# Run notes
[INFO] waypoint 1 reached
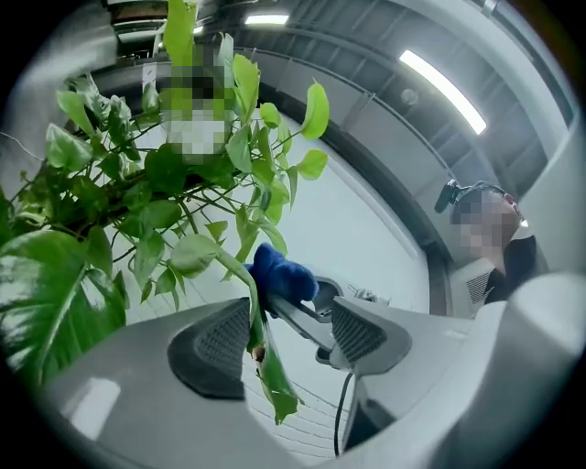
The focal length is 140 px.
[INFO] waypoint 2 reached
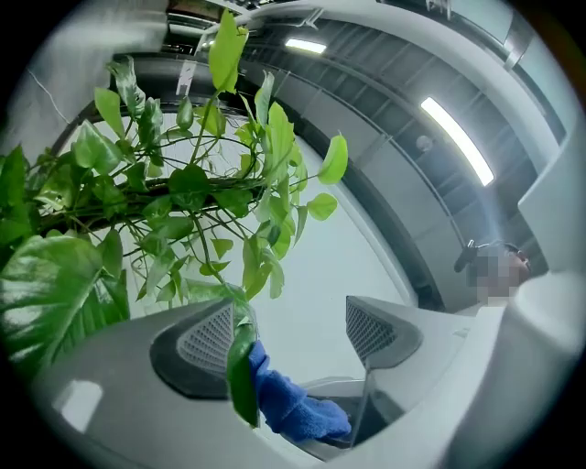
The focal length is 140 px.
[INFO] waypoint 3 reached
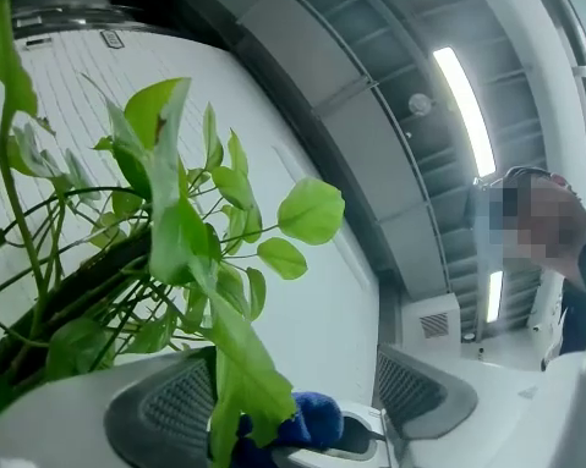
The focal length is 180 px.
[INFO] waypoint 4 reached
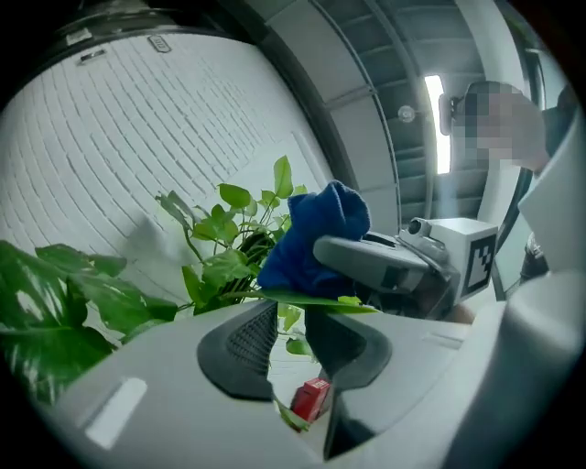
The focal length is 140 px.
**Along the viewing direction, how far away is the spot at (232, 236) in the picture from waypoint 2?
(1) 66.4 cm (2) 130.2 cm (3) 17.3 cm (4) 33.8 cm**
(1)

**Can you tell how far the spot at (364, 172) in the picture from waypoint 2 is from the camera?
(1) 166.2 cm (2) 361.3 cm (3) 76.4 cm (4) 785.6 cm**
(1)

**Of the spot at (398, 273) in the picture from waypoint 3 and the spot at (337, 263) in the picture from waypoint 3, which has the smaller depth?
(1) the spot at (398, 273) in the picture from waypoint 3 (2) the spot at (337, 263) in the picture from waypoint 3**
(2)

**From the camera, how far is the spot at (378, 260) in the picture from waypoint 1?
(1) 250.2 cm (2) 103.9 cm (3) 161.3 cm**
(2)

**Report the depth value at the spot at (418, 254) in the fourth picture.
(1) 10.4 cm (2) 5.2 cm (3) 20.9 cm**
(1)

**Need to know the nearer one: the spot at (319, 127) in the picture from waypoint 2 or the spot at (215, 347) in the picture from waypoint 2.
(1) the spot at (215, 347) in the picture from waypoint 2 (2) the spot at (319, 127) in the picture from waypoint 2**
(1)

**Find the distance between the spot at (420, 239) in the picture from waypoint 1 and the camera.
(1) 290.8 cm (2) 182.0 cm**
(2)

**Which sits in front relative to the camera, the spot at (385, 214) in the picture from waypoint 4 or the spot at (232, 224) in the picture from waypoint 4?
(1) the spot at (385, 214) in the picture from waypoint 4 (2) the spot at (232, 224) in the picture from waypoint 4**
(2)

